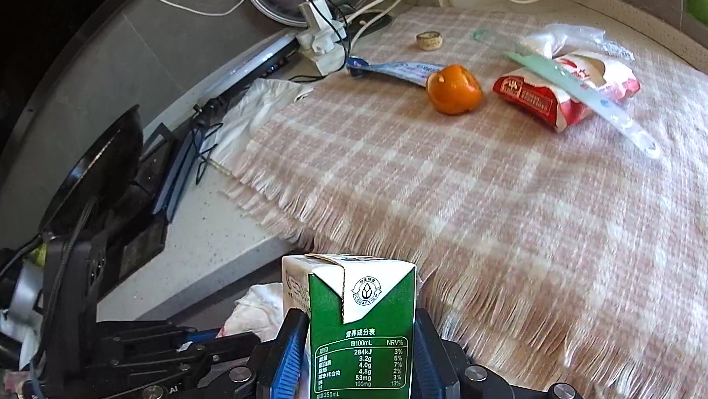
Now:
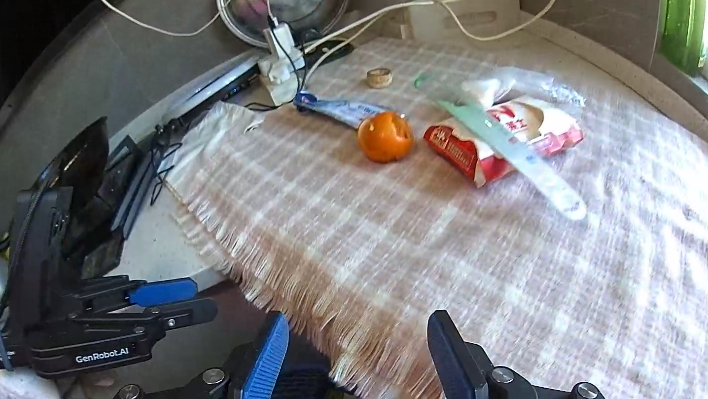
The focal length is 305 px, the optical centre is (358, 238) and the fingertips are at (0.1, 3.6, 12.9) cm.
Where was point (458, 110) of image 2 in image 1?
[526, 59]
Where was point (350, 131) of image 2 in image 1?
[413, 89]
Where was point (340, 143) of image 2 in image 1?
[405, 101]
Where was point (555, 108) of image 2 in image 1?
[612, 60]
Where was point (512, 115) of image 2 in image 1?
[574, 65]
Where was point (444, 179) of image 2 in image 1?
[521, 127]
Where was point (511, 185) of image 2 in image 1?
[585, 132]
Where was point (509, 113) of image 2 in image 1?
[571, 64]
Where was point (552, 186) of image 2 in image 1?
[629, 128]
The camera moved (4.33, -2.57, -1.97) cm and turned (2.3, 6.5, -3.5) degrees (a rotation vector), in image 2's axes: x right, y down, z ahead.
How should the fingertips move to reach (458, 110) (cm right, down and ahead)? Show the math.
Match in image 1: (526, 59)
Lens distortion: too large to triangulate
Depth by eye ~ 25.5 cm
Right of the camera ~ 9.3 cm
Down from the camera ~ -11.9 cm
Offset = (right, down, depth) - fingertips = (9.3, -11.9, 25.5) - (0.1, 3.6, 12.9) = (9.2, -15.5, 12.6) cm
Between the fingers? no
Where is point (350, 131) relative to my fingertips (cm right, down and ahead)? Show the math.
Match in image 1: (413, 89)
Lens distortion: too large to triangulate
Depth by eye ~ 33.7 cm
Right of the camera ~ -1.0 cm
Down from the camera ~ -12.3 cm
Offset = (right, down, depth) - fingertips = (-1.0, -12.3, 33.7) - (0.1, 3.6, 12.9) = (-1.1, -15.9, 20.8) cm
Between the fingers? no
